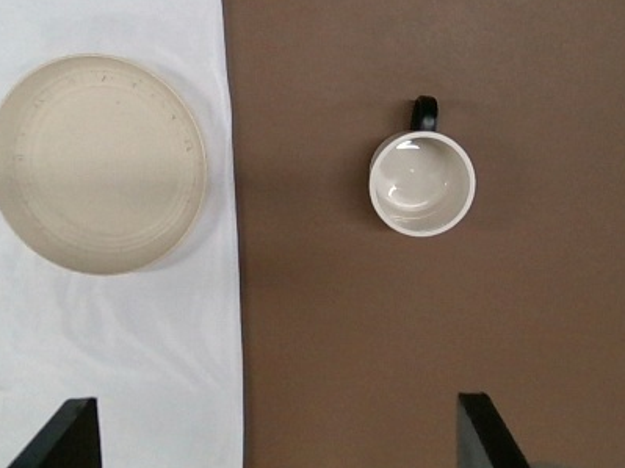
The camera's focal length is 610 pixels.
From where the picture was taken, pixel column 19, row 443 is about 28.0 inches away.
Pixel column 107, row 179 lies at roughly 25.1 inches from the camera.
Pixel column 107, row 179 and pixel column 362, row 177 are 10.6 inches apart.
